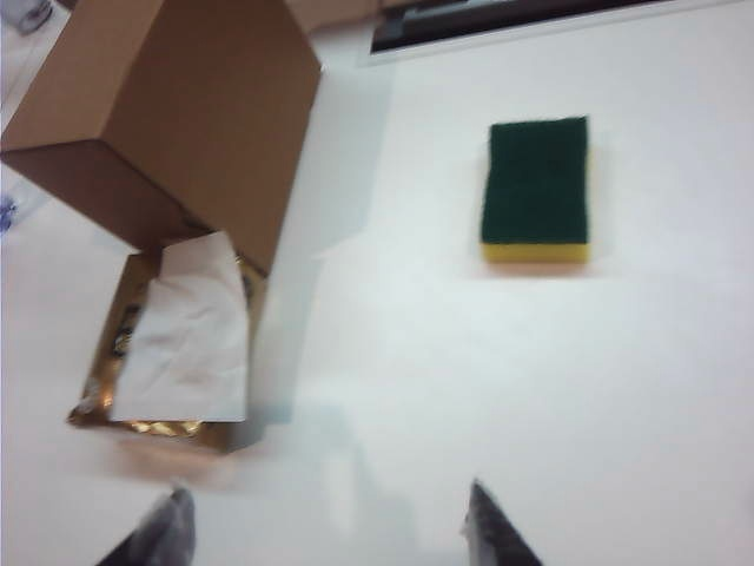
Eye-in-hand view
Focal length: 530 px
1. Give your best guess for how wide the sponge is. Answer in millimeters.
66 mm, roughly.
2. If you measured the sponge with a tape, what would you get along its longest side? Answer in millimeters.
Best guess, 107 mm.
